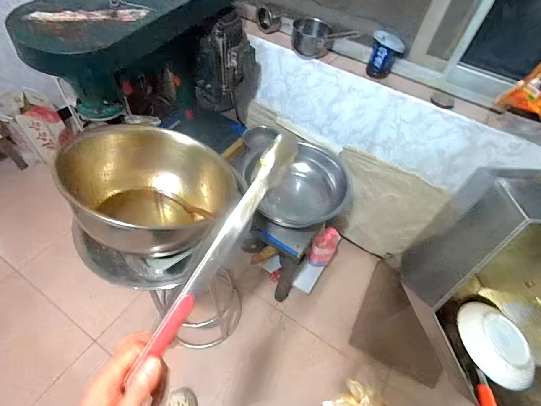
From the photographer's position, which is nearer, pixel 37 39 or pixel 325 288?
pixel 37 39

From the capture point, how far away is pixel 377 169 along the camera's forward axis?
4.522ft

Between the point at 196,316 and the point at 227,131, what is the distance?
0.849 meters

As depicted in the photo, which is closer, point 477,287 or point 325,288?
point 477,287

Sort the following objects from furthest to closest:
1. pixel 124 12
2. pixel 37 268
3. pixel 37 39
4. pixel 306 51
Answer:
pixel 37 268, pixel 306 51, pixel 124 12, pixel 37 39

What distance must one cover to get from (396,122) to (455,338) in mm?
794

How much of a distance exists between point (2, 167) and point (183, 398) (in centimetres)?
167.7

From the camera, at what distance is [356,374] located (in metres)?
1.440

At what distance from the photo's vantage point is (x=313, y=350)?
1450 mm

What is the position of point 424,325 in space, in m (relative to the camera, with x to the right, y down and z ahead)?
(0.353, 0.280, 0.699)

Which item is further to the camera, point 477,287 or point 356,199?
point 356,199

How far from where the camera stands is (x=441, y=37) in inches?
42.13

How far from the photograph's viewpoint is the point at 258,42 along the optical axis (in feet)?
4.394

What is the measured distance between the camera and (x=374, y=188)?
1448mm

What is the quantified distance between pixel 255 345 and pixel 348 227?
747 millimetres

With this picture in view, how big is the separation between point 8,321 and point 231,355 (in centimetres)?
99.8

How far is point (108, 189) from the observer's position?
31.92 inches

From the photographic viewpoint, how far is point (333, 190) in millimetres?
1269

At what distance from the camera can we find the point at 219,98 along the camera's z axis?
1273 millimetres

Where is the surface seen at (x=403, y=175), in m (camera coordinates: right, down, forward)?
(0.580, -0.118, 1.329)

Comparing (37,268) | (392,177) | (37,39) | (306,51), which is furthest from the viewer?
(37,268)

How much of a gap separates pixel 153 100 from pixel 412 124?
4.279 feet

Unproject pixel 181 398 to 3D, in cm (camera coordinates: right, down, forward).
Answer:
(-34.6, 76.2, 119.0)
